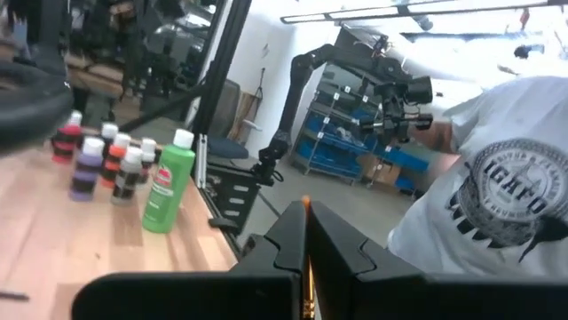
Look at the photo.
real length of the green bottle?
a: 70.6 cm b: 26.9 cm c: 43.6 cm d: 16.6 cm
d
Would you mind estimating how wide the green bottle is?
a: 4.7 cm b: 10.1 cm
a
